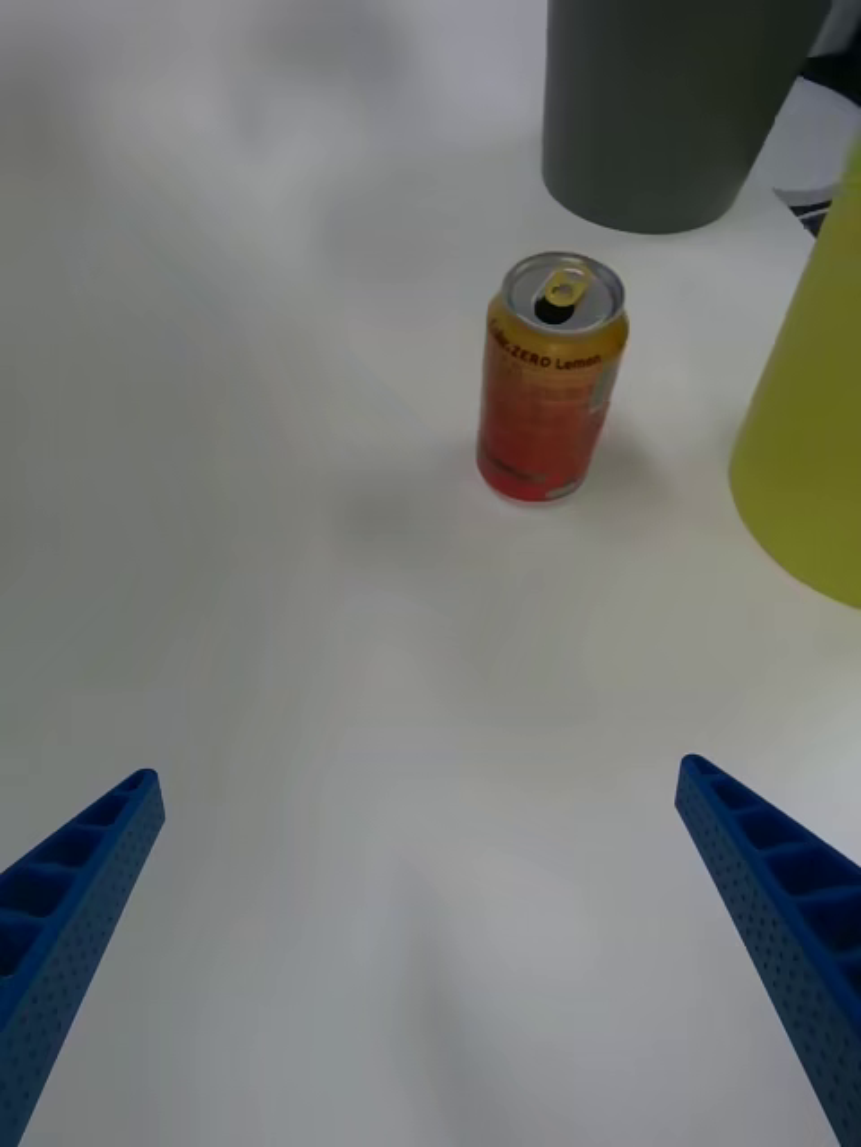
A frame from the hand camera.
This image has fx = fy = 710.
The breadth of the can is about 6 centimeters.
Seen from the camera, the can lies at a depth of 30 centimeters.
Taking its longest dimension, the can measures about 13 centimeters.
